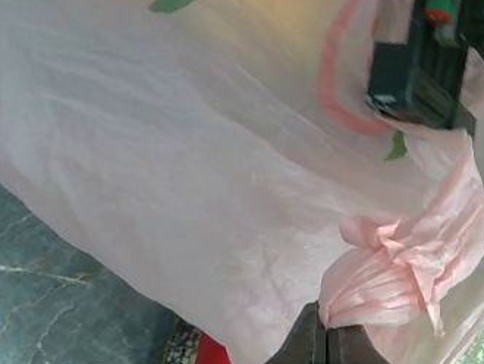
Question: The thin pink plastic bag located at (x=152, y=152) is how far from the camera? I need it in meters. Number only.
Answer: 0.280

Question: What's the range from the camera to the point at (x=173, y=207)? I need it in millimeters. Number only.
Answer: 274

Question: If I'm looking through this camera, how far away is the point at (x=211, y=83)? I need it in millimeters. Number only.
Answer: 277

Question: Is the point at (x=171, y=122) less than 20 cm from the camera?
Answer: nope

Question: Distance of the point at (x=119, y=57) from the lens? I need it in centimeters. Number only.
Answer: 29.0

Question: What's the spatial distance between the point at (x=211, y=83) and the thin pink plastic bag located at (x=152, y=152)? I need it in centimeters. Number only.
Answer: 4.3

